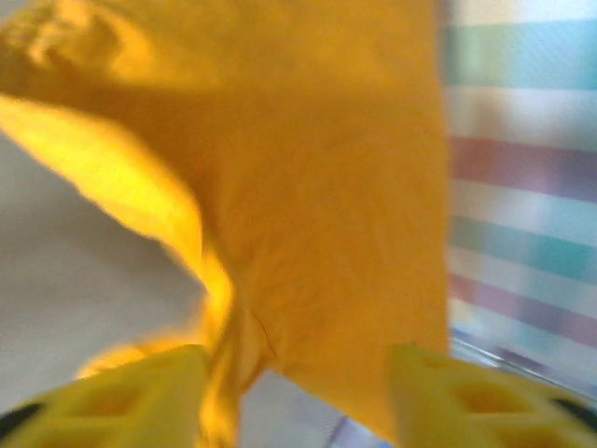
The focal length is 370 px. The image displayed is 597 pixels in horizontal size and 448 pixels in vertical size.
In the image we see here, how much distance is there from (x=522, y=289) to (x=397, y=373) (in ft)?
2.653

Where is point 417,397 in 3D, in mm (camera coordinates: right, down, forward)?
(25, 34, 72)

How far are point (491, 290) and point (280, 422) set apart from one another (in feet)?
1.746

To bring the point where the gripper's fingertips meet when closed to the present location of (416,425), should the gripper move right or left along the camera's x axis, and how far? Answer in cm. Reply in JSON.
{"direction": "right", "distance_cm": 2.4}

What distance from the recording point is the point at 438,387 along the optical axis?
0.225 feet

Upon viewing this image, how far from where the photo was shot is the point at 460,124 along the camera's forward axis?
0.610 metres

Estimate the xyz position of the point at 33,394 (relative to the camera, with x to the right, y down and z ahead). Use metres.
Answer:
(-0.195, 0.127, 0.272)

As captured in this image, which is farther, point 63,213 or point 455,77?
point 455,77

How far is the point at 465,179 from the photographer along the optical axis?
0.670m

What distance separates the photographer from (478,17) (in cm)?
50.1

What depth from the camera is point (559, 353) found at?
79.8 cm

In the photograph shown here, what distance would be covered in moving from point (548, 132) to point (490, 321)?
0.502m

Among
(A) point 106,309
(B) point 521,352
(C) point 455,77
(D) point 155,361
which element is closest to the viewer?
(D) point 155,361

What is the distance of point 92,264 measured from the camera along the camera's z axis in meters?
0.280

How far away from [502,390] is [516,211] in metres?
0.684

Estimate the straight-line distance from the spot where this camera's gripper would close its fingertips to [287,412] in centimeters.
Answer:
58.9

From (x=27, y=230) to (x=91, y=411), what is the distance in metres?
0.222

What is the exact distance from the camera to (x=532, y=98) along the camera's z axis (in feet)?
1.717

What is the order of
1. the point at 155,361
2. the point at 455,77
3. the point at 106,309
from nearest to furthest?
the point at 155,361 < the point at 106,309 < the point at 455,77

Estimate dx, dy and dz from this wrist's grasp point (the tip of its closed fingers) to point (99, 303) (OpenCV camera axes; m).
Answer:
(-0.157, 0.028, 0.201)

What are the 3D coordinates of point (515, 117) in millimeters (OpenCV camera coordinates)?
(338, -165, 552)

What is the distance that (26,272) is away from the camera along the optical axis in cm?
24.6

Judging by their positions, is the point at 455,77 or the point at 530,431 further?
the point at 455,77

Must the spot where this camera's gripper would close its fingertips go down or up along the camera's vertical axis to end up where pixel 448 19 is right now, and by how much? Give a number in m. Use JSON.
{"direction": "up", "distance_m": 0.332}

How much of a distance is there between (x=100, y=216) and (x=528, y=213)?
66.4 centimetres

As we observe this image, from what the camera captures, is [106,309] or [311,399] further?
[311,399]

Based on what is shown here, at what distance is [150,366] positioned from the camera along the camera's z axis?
0.078 m
